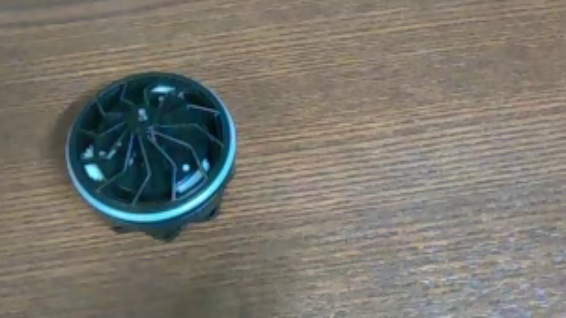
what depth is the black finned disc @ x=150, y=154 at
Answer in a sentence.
The depth of the black finned disc @ x=150, y=154 is 18.4 cm.
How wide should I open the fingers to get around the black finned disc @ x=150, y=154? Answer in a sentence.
Width-wise, the black finned disc @ x=150, y=154 comes in at 5.1 cm.
